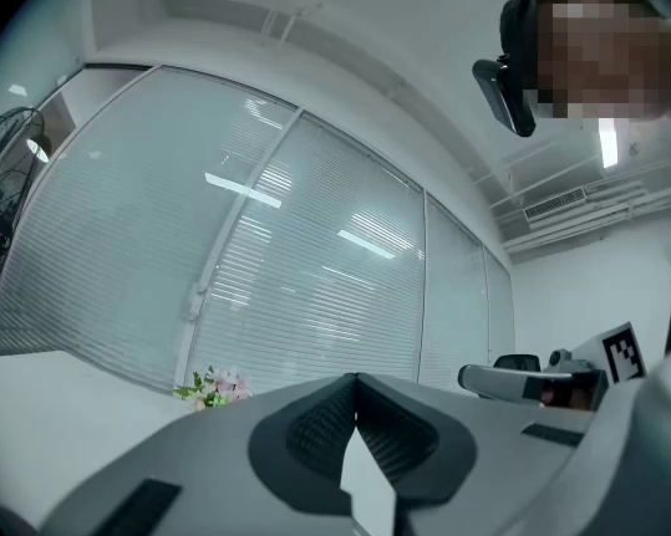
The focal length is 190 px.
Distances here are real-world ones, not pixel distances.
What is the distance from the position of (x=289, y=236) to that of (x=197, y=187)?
436 millimetres

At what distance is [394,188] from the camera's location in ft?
3.909

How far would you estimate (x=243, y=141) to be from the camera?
78.1cm

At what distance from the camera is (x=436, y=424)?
5.4 centimetres

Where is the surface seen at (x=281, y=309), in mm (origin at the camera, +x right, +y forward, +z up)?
(-205, 693, -155)

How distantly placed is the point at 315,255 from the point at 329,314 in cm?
25.8

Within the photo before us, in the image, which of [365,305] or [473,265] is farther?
[473,265]

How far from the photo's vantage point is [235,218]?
0.691 metres

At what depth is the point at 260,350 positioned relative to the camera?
62.0cm

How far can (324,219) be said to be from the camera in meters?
0.881

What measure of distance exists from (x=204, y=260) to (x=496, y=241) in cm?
293.7

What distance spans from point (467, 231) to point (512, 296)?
4.562 ft

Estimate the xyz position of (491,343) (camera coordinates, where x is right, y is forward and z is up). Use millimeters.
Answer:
(1456, 1336, -705)

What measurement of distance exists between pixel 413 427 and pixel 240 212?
82.5 cm

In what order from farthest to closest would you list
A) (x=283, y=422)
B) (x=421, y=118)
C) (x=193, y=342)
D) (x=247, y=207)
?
(x=421, y=118)
(x=247, y=207)
(x=193, y=342)
(x=283, y=422)

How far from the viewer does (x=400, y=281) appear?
98.4 cm

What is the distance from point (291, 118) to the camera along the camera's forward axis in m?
0.935

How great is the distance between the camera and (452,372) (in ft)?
3.296

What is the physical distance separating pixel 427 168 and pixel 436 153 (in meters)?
0.479

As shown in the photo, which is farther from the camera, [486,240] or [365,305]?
[486,240]

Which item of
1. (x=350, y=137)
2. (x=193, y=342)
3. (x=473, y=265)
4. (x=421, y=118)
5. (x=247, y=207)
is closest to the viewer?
(x=193, y=342)

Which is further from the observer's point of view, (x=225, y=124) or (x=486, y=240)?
(x=486, y=240)

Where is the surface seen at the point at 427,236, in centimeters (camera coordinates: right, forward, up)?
(63.8, 120.8, 22.4)
